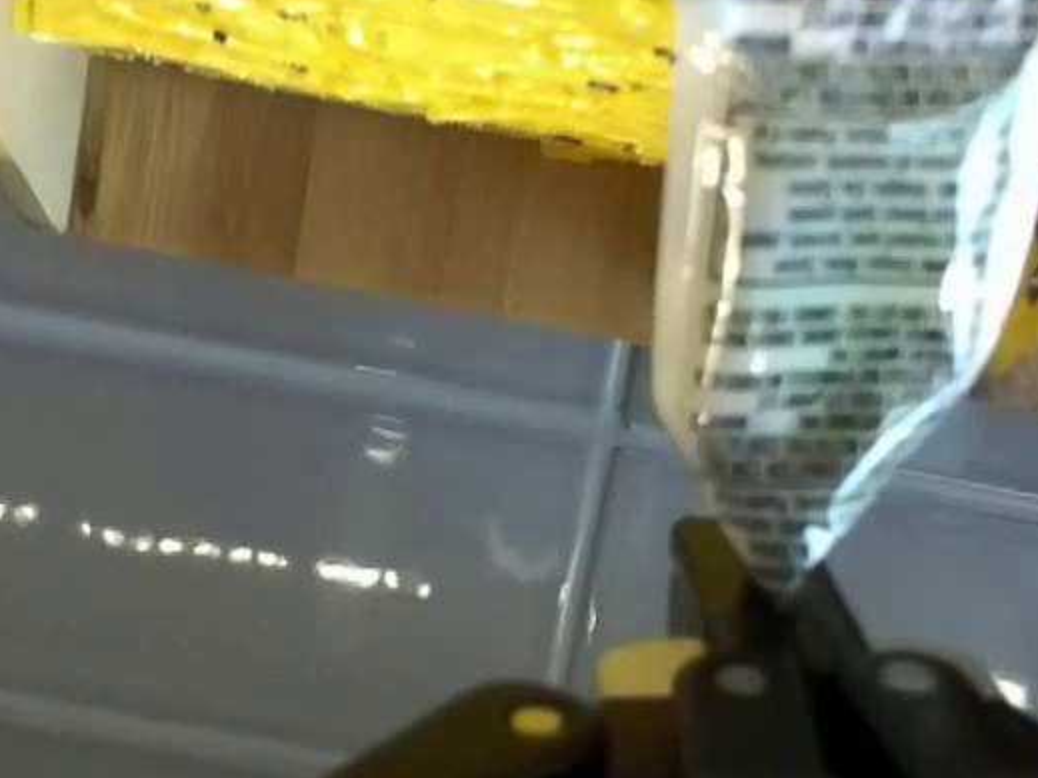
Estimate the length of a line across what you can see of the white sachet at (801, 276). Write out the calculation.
Physical span ≈ 3.2 cm
Endpoints: (656, 267), (1017, 291)
Span in the image = √((1017 - 656)² + (291 - 267)²) = 362 px
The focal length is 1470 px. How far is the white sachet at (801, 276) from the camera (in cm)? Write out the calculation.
Distance from the camera = focal length · physical span / span in the image = 1470 · 3.2 / 362 = 13.0 cm
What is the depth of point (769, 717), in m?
0.12
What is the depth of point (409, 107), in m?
0.28
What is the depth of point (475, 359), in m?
0.38
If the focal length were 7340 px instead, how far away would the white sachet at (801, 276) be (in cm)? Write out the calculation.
Distance from the camera = focal length · physical span / span in the image = 7340 · 3.2 / 362 = 64.9 cm
